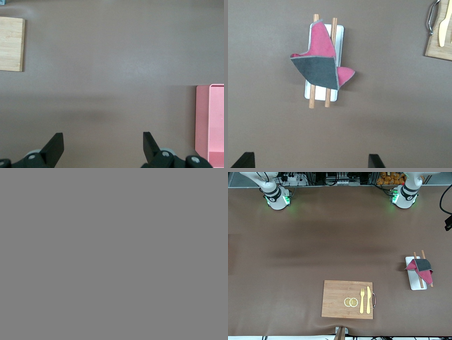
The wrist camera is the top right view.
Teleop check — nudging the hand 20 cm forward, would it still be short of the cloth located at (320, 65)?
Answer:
yep
